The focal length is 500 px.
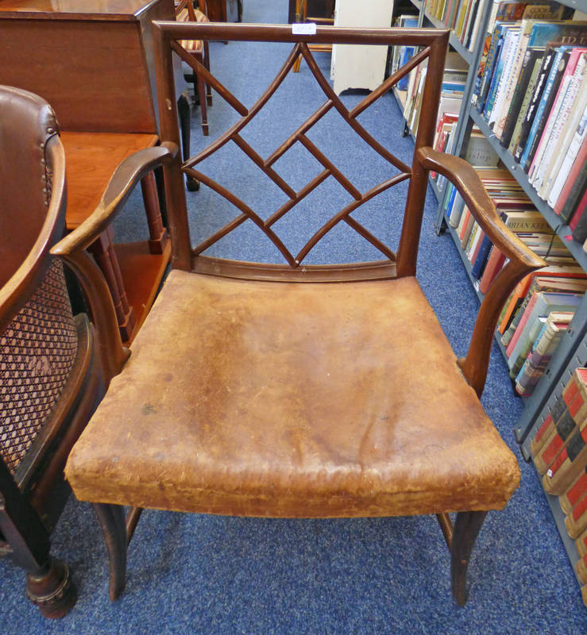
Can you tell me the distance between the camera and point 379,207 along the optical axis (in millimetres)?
2115

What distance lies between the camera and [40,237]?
0.72 m

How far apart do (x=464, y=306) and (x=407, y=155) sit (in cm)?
119

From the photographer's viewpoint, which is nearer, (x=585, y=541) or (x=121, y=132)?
(x=585, y=541)

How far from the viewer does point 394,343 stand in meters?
0.87

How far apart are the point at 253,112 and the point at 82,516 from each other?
3.00 ft

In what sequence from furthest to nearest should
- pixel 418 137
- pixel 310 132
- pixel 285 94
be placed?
pixel 285 94, pixel 310 132, pixel 418 137

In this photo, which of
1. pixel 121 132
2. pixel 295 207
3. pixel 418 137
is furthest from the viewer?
pixel 295 207

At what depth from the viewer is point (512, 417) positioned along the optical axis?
1.31 m

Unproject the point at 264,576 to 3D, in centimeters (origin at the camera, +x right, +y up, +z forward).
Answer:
(-6, -52, 99)

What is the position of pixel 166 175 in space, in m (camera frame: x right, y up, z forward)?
(-0.24, 0.27, 0.94)

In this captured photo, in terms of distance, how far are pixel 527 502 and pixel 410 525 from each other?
0.93 feet

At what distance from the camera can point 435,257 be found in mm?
1880

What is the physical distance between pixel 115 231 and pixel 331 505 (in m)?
1.59

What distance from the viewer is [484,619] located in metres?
0.94

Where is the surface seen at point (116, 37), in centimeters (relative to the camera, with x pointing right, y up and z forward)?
(-46, 73, 129)

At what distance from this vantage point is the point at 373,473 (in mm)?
666

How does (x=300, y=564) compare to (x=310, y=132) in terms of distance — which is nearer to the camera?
(x=300, y=564)

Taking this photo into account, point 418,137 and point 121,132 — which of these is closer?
point 418,137

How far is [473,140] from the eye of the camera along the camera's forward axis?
173 cm

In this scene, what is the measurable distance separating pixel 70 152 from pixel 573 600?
154 centimetres

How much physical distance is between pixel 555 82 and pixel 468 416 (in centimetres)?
86

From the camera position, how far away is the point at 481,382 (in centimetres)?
78
